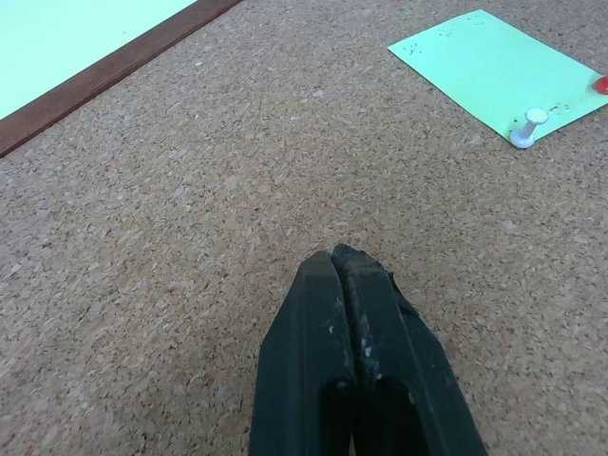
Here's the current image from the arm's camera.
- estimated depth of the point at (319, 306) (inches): 2.7
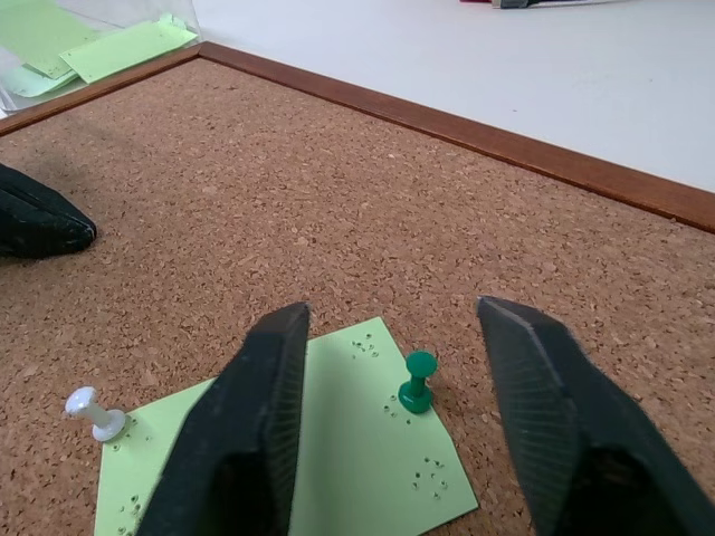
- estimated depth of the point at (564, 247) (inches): 5.2
